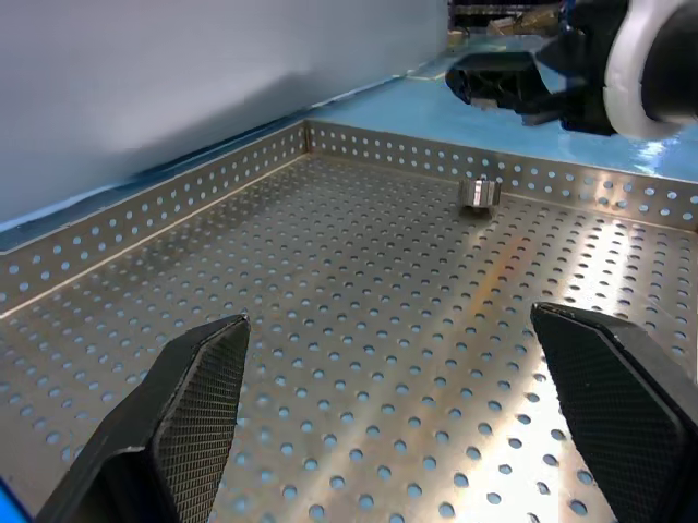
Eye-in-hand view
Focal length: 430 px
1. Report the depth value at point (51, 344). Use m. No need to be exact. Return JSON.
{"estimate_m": 0.28}
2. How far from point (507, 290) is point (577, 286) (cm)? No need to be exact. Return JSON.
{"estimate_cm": 5}
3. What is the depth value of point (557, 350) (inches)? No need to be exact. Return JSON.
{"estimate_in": 4}
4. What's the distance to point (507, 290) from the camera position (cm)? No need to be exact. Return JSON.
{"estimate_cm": 30}
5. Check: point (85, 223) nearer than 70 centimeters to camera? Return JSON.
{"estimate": true}
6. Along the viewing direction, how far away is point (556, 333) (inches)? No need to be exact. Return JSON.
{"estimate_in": 4}
